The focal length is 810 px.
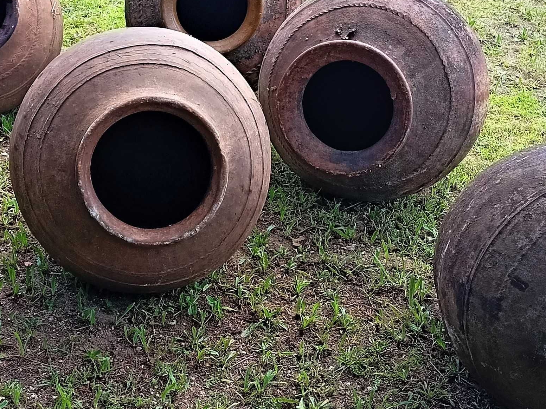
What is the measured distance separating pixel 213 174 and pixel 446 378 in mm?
1252

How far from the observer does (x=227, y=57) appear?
4794 millimetres

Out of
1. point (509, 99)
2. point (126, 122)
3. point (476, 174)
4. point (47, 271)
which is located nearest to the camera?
point (126, 122)

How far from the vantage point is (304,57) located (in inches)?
153

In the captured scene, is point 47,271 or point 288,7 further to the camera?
point 288,7

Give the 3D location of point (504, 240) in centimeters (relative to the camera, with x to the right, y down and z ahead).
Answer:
(76, 12, 275)

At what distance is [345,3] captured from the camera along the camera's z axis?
3957 millimetres

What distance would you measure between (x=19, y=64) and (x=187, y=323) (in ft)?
6.29

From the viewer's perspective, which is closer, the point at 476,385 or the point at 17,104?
the point at 476,385

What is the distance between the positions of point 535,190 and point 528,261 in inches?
10.3

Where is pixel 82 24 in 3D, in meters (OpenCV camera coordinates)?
(-1.44, -1.37, 5.96)

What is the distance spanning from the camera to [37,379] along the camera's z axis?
3.15 m

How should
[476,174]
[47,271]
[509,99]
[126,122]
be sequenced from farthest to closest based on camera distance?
[509,99], [476,174], [47,271], [126,122]

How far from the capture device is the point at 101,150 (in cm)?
312

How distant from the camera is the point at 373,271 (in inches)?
153

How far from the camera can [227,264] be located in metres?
3.85

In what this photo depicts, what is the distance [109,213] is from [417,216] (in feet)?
5.79

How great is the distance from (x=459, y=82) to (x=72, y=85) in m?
1.82

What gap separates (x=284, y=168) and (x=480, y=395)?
5.88 ft

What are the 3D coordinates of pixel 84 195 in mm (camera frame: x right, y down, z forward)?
(-704, -35, 2956)

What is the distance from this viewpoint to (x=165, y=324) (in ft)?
11.4

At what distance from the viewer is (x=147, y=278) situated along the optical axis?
126 inches
